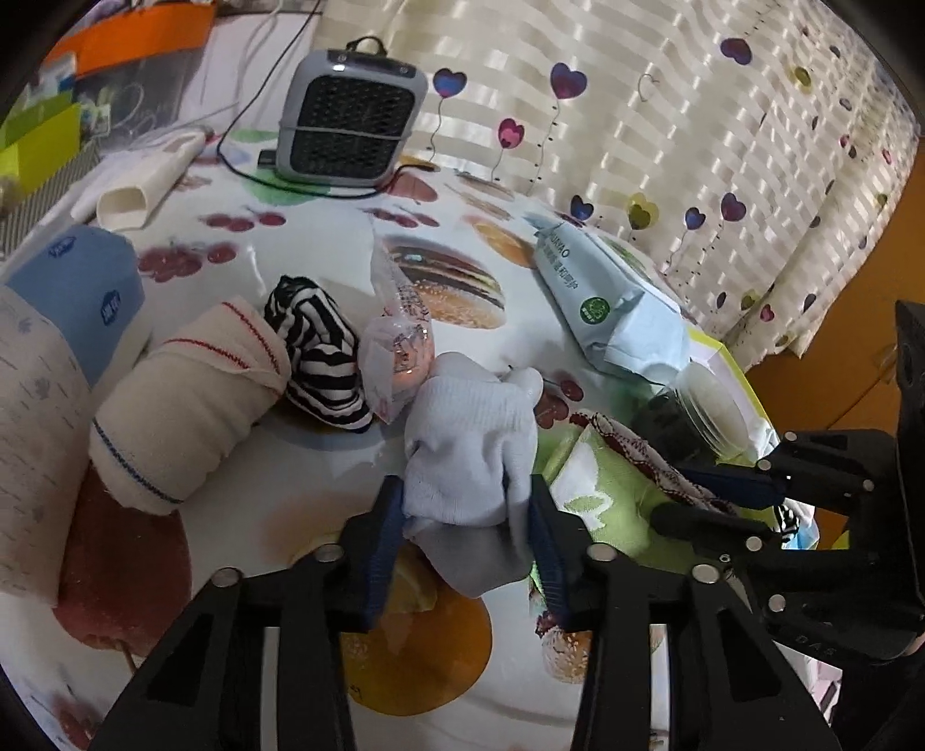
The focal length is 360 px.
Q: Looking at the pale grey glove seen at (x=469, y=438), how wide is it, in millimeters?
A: 42 millimeters
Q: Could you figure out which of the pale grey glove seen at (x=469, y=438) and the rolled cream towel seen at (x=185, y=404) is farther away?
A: The pale grey glove
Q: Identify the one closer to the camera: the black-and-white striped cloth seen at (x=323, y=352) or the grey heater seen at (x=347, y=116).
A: The black-and-white striped cloth
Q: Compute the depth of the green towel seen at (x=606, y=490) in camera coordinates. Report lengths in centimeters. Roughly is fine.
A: 14 centimeters
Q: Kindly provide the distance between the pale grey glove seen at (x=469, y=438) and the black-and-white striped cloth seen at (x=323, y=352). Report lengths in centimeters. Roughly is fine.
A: 7 centimeters
